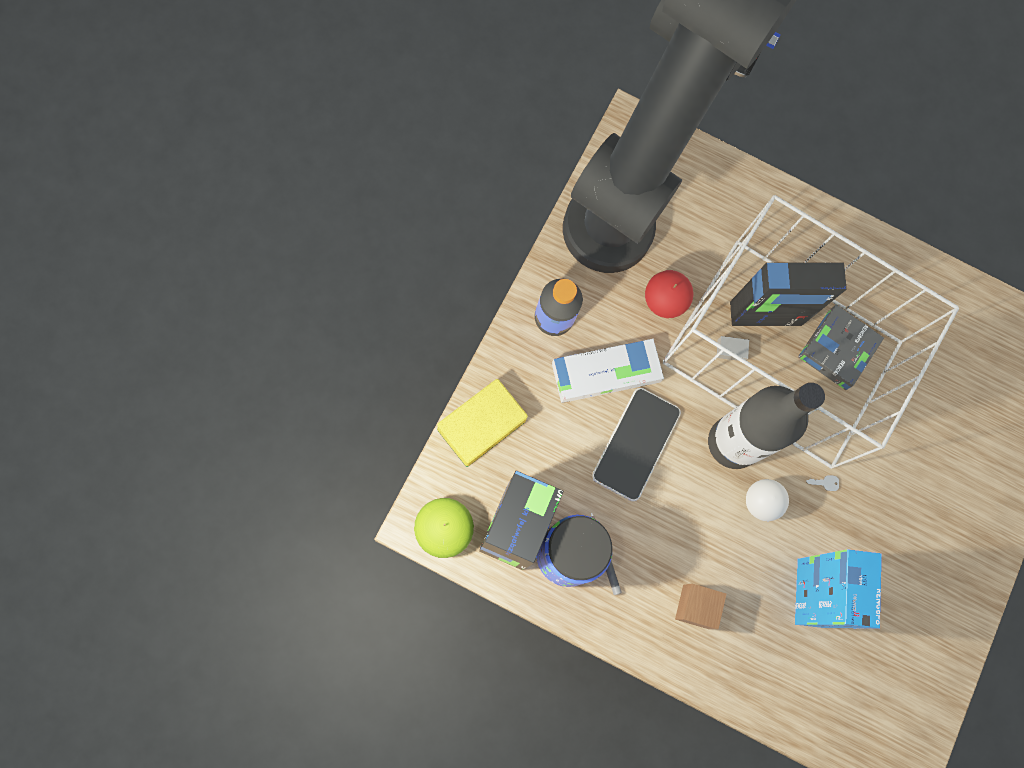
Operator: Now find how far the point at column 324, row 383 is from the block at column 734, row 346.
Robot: about 0.96 m
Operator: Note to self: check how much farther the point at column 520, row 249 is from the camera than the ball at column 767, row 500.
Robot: about 0.84 m
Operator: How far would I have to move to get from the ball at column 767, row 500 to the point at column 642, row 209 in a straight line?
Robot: about 0.42 m
